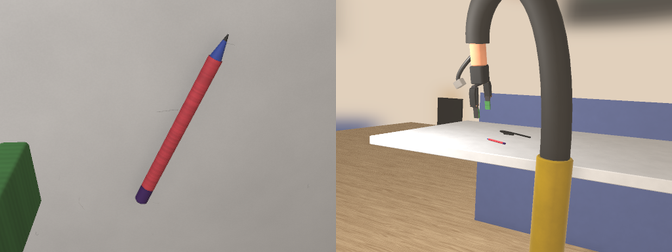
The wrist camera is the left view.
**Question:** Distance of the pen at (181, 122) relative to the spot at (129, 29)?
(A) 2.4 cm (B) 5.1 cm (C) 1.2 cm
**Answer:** B

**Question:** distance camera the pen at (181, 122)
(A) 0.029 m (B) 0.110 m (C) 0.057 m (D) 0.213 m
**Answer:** D

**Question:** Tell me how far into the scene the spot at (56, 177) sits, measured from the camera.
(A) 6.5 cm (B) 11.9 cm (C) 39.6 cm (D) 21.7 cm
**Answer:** D

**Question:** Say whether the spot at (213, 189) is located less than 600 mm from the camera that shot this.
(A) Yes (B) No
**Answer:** A

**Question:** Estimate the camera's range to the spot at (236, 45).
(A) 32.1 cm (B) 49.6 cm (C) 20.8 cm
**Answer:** C

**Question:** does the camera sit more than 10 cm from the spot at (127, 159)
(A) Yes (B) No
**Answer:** A

